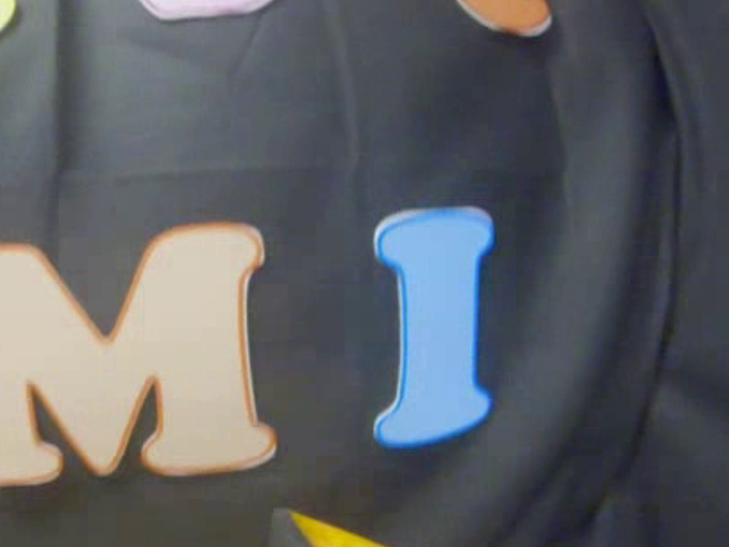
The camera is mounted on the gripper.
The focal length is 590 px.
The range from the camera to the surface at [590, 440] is 82.4 centimeters.
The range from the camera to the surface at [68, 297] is 58.8 centimeters.
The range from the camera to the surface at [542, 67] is 88.8 centimeters.
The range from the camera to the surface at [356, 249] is 72.9 centimeters.
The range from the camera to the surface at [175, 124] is 67.9 centimeters.
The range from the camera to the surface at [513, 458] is 76.6 centimeters.
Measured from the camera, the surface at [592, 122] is 89.8 centimeters away.
